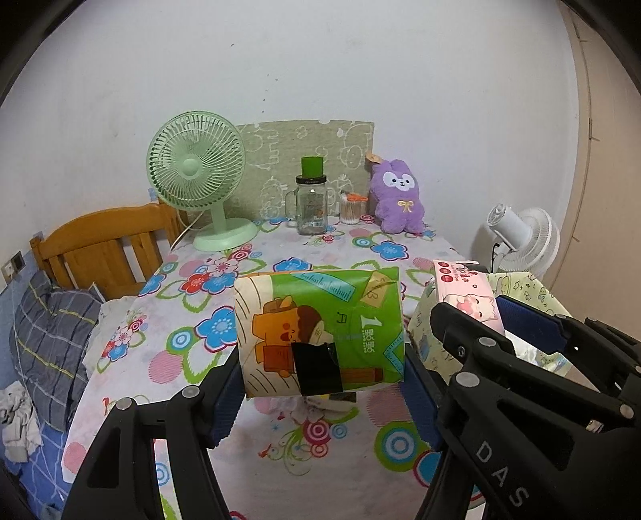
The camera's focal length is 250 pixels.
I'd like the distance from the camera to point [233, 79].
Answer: about 45.7 centimetres
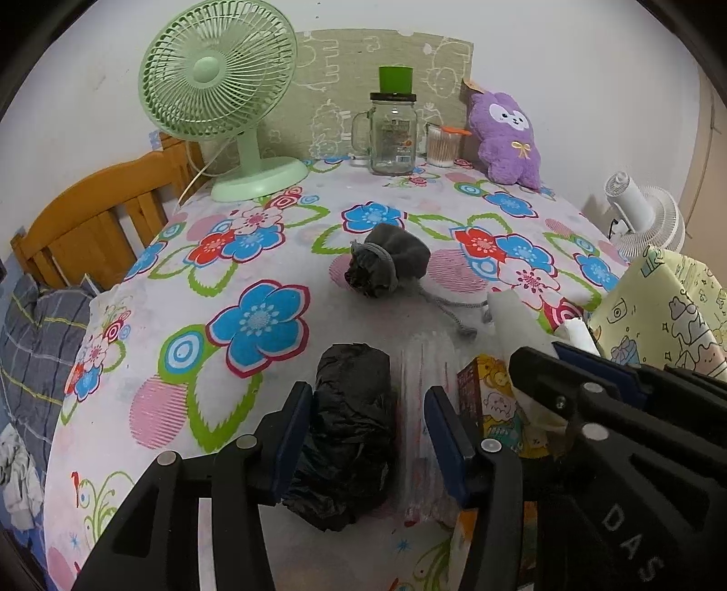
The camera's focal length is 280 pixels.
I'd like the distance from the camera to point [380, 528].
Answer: about 10.9 centimetres
